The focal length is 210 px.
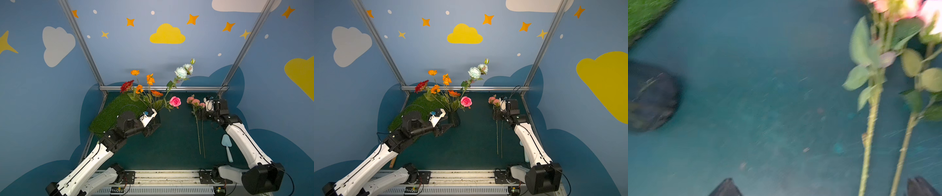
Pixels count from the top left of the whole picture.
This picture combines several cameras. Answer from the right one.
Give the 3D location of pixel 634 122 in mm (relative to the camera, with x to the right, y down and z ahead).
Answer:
(-225, 31, 368)

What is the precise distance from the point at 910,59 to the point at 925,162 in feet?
0.44

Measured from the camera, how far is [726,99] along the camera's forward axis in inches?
14.64

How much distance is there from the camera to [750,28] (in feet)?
1.29

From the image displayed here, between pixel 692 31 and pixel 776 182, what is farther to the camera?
pixel 692 31

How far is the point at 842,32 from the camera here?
13.35 inches

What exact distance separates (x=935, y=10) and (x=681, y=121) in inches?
16.68

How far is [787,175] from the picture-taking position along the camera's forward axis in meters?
0.31

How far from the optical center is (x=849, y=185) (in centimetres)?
28.5

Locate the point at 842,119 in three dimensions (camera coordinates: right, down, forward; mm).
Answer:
(87, 29, 307)

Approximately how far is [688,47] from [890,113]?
1.227ft

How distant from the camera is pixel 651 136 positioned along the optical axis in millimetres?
395

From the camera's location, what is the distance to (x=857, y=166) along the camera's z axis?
0.29m

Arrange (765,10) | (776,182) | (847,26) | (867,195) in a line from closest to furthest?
(867,195) → (776,182) → (847,26) → (765,10)

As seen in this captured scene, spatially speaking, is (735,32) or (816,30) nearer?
(816,30)

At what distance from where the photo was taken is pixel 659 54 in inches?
17.20

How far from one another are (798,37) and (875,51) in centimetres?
13.7
